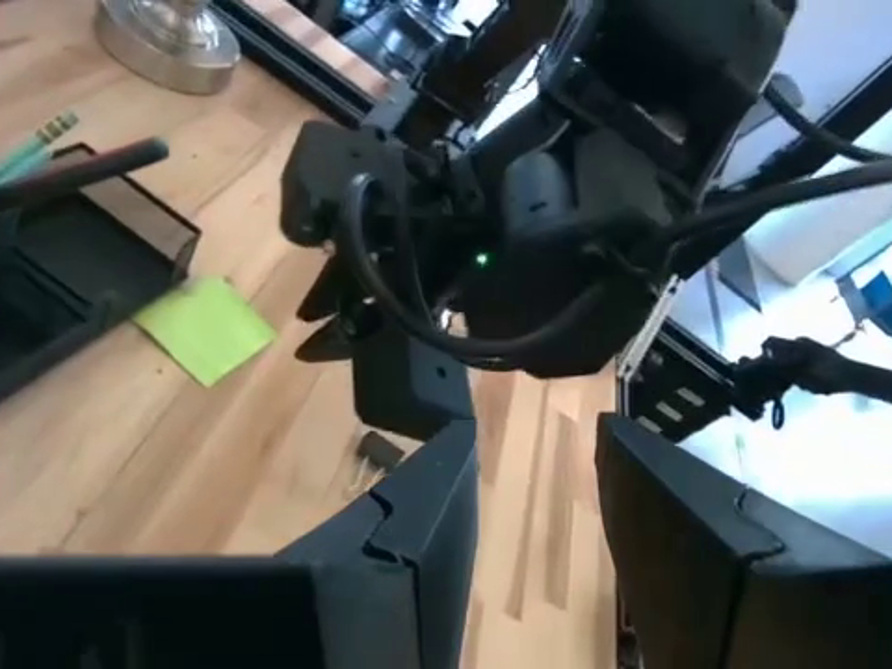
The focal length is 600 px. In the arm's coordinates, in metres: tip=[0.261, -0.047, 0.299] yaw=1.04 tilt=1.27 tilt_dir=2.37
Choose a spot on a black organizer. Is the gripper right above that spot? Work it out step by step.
Black organizer: pixel (91, 253)
Going straight down, the gripper lands: below the image
Gap right in the image ≈ -0.139 m
Gap up in the image ≈ 0.281 m
Image right, in the arm's axes = (cos(yaw), sin(yaw)) = (cos(1.04), sin(1.04)) = (0.506, 0.862)
Image up, in the arm's axes = (-sin(yaw), cos(yaw)) = (-0.862, 0.506)
Move = gap right × image right + gap up × image up = -0.139 × (0.506, 0.862) + 0.281 × (-0.862, 0.506) = (-0.313, 0.022) m
Goal = tip + move = (0.261, -0.047) + (-0.313, 0.022) = (-0.052, -0.025) m
Length of the move = √((-0.313)² + 0.022²) = 0.314 m
Lined up (within 0.02 m)? 0.314 ≥ 0.02, so no
